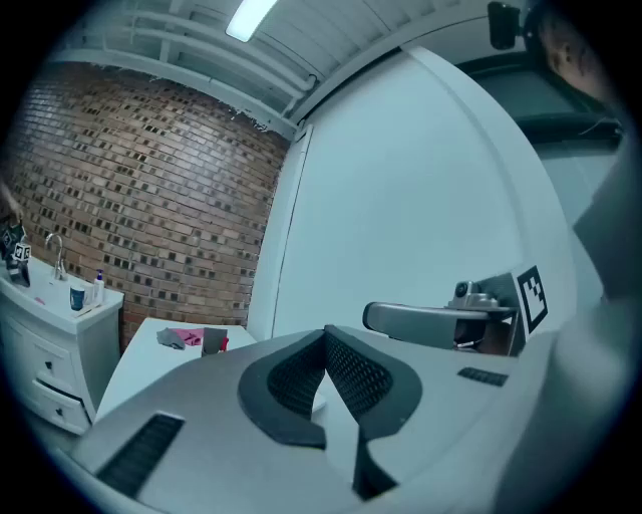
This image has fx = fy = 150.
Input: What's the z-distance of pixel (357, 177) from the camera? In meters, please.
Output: 0.590
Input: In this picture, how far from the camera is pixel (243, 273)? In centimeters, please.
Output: 102.4
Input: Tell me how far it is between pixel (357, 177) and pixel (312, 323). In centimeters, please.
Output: 62.6
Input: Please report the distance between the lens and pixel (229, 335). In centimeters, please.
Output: 71.0
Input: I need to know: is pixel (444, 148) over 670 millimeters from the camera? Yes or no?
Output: no
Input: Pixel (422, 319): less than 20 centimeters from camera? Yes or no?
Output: yes
